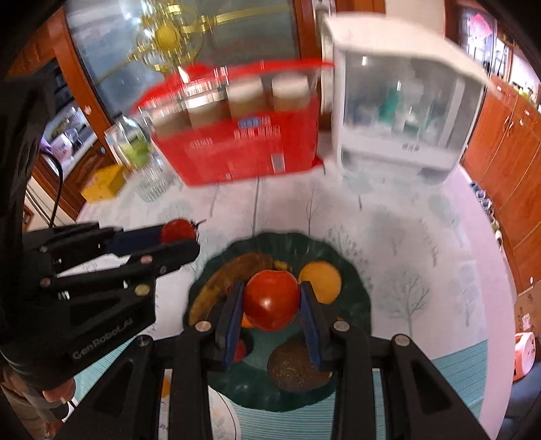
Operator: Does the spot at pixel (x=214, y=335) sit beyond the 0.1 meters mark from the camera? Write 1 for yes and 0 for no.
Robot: 0
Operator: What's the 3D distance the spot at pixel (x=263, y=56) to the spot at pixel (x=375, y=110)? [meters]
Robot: 0.291
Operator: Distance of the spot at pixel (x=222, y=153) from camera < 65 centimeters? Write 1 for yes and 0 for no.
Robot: 1
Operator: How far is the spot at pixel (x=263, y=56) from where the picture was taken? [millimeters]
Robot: 343
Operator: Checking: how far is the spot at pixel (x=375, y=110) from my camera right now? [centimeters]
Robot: 25.2
